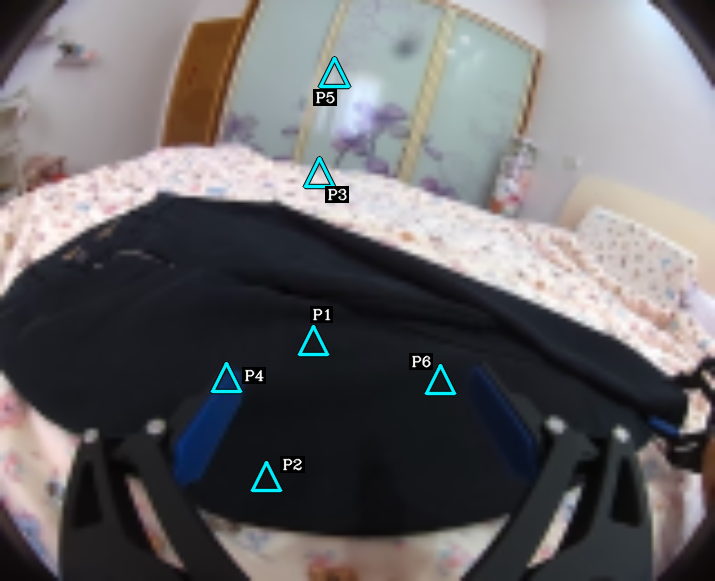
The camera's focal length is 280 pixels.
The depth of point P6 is 18.1 centimeters.
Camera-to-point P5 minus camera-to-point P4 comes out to 149.8 centimeters.
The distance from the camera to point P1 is 18.7 centimeters.
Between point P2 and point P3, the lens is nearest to point P2.
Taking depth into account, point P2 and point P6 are 13.0 centimeters apart.
